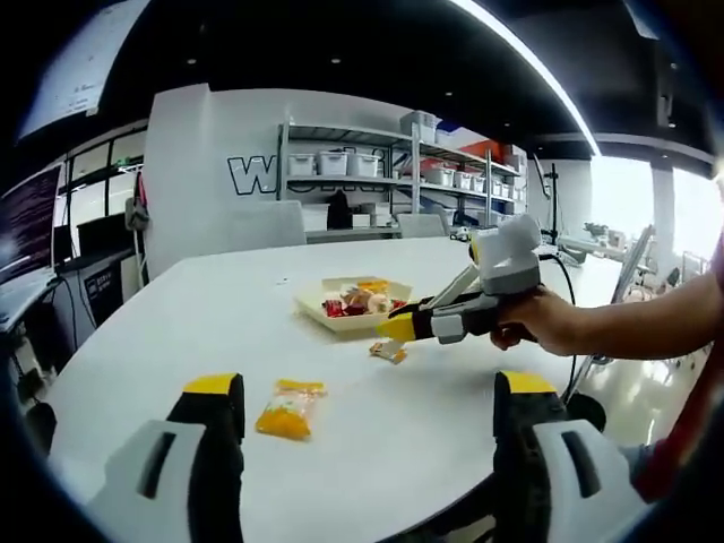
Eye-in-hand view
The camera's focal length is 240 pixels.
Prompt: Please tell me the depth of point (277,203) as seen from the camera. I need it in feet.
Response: 4.3 feet

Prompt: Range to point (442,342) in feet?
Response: 0.8 feet

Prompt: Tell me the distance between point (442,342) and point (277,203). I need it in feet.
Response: 4.3 feet

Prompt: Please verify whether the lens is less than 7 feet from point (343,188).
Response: no

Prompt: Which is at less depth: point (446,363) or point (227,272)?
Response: point (446,363)

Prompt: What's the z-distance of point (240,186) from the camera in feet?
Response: 7.7 feet

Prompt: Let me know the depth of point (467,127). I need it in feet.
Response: 12.3 feet

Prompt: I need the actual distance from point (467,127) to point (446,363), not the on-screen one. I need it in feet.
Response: 16.1 feet

